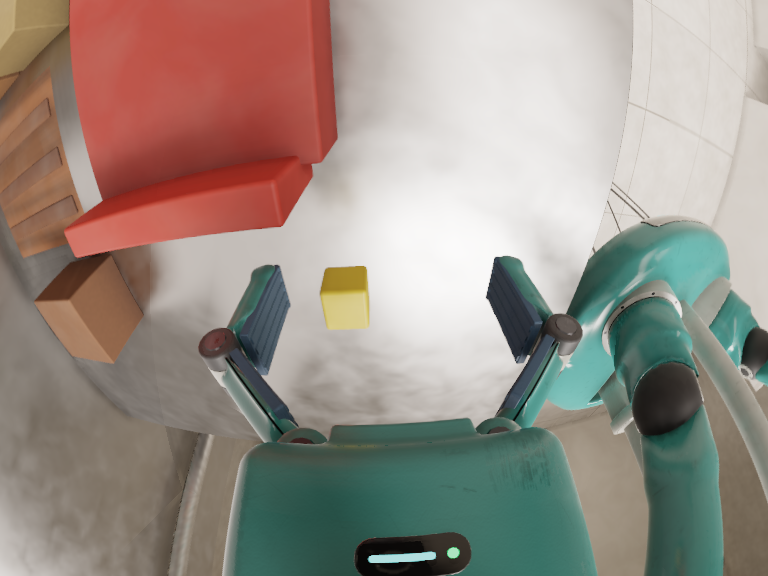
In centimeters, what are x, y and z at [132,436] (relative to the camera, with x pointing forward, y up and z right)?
(43.1, -32.7, -55.3)

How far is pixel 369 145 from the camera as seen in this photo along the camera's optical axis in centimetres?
16.7

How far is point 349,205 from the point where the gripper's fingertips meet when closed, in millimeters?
80

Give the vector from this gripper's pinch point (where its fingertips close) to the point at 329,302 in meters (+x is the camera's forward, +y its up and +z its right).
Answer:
(0.000, -0.010, -0.027)

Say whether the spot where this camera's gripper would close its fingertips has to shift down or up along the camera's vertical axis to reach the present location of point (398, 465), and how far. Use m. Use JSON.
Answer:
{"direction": "down", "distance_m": 0.036}

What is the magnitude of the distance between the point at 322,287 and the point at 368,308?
25 millimetres

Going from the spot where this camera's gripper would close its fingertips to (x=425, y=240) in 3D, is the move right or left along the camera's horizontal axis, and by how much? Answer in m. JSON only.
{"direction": "right", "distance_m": 0.028}

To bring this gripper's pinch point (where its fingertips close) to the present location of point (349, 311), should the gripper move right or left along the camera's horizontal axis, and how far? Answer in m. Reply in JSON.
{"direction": "left", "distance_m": 0.018}

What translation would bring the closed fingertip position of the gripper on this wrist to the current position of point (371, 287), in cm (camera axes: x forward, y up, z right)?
(9.9, -0.3, -1.2)

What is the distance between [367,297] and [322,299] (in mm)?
21

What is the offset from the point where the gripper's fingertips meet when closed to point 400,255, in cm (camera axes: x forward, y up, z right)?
(8.1, 2.0, 1.0)

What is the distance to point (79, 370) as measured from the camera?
326mm

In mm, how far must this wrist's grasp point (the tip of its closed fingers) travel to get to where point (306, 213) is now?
92

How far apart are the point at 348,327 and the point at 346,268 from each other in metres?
0.029

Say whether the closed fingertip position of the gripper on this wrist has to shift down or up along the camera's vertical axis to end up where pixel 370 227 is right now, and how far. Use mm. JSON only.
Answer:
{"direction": "up", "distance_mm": 38}

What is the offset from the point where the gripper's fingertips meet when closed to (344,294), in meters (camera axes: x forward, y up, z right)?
(-0.003, -0.007, -0.020)

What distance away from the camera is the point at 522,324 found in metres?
0.104

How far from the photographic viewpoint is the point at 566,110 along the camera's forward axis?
0.485ft

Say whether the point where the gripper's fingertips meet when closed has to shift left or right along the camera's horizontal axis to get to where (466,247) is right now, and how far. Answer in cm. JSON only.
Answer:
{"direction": "right", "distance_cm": 5.9}

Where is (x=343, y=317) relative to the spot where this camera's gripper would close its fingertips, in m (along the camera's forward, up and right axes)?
(0.006, -0.018, -0.021)
